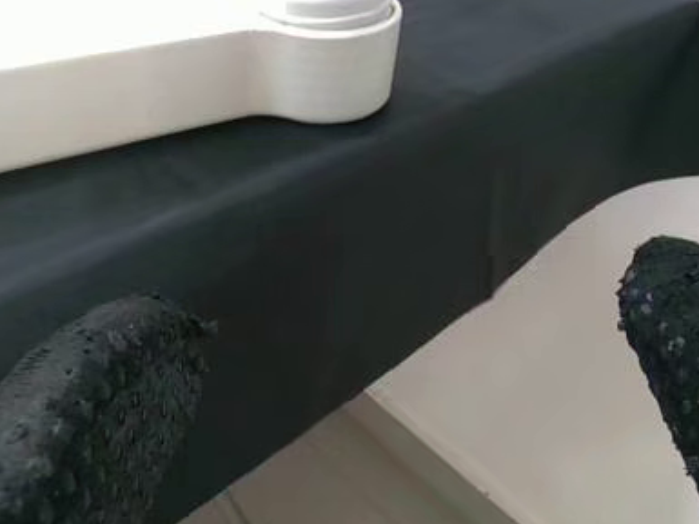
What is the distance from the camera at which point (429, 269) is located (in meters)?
0.31

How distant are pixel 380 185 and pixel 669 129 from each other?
0.737 ft

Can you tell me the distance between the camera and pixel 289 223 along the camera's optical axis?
25.1 cm

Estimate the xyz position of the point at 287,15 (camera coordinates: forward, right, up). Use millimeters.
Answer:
(252, -21, 84)

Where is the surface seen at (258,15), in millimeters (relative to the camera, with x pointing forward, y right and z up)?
(260, -32, 87)

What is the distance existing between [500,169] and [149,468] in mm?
259

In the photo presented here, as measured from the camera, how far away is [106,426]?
0.07 m

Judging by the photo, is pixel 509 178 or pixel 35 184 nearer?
pixel 35 184

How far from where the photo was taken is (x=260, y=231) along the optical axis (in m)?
0.24

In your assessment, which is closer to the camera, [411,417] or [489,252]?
[489,252]

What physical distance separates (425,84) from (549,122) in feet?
0.22

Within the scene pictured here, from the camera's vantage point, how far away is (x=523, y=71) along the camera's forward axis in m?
0.32

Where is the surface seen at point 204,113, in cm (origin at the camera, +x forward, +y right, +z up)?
(26.2, -5.1, 5.3)

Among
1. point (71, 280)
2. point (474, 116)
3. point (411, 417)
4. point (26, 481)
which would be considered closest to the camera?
point (26, 481)

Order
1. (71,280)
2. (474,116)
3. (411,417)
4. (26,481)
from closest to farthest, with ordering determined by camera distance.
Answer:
(26,481) → (71,280) → (474,116) → (411,417)

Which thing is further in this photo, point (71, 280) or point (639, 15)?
point (639, 15)

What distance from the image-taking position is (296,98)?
26.5cm

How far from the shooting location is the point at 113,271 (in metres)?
0.22

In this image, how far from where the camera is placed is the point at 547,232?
370 millimetres

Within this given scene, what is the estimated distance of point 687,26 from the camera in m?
0.39

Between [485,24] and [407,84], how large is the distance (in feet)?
0.27

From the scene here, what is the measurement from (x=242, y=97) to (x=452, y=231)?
0.346ft
